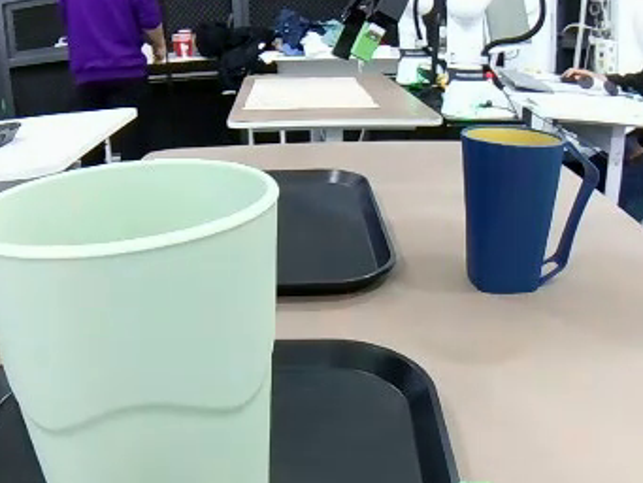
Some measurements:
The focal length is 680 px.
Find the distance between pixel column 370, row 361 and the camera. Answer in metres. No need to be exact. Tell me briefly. 0.4 meters from the camera.
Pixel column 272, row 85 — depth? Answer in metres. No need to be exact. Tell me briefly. Depth: 2.4 meters.
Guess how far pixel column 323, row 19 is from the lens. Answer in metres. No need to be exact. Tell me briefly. Depth: 4.5 meters.
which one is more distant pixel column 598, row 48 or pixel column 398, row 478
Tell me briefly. Pixel column 598, row 48 is the farther one.
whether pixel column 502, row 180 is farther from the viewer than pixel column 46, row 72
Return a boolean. False
